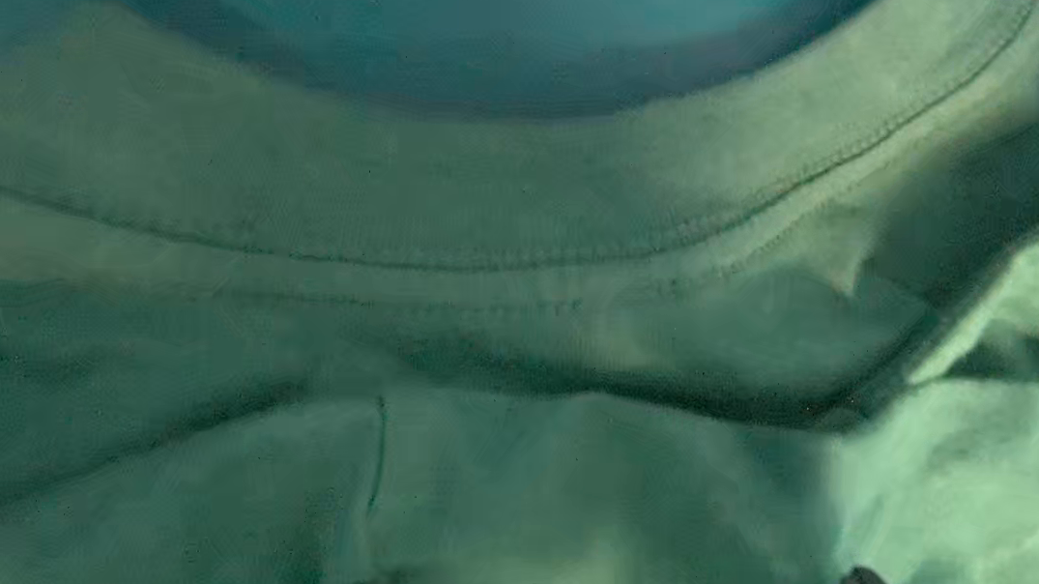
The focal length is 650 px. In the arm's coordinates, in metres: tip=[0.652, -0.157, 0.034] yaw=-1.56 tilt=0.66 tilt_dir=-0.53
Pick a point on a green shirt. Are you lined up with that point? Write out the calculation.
Green shirt: at (153, 352)
Spot straight below the gripper: (597, 579)
Error right in the image ≈ -0.061 m
Error up in the image ≈ 0.032 m
Image right, in the arm's axes = (cos(yaw), sin(yaw)) = (cos(-1.56), sin(-1.56)) = (0.011, -1.000)
Image up, in the arm's axes = (-sin(yaw), cos(yaw)) = (1.000, 0.011)
Move = error right × image right + error up × image up = -0.061 × (0.011, -1.000) + 0.032 × (1.000, 0.011) = (0.031, 0.061) m
Target = tip + move = (0.652, -0.157) + (0.031, 0.061) = (0.683, -0.096) m
Length of the move = √(0.031² + 0.061²) = 0.068 m
Lined up (within 0.02 m)? 0.068 ≥ 0.02, so no
